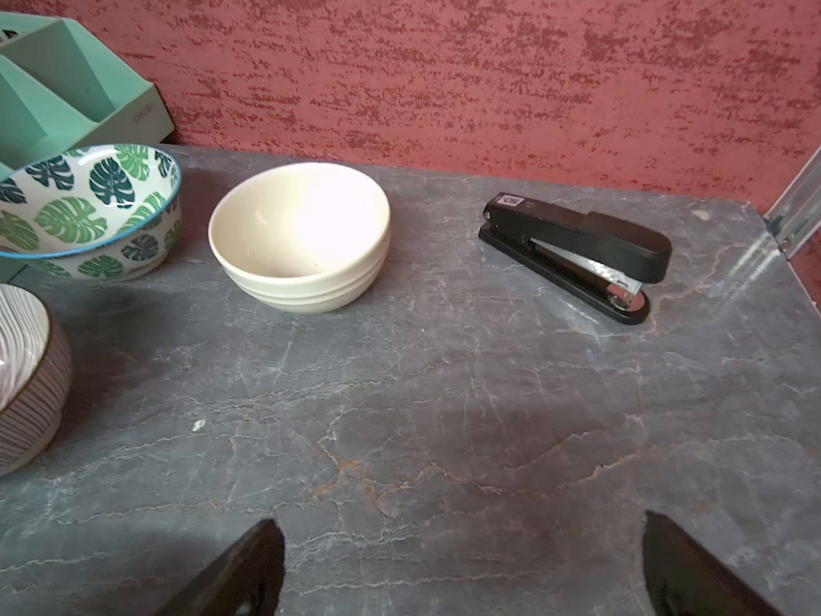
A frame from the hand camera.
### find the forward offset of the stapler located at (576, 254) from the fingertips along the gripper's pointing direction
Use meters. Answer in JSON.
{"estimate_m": 0.218}

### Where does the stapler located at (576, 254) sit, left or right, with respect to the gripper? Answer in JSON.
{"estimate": "right"}

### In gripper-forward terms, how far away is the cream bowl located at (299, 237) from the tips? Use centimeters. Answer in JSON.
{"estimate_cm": 22.8}

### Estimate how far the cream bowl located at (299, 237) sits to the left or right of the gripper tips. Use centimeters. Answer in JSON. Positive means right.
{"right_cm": -12.4}

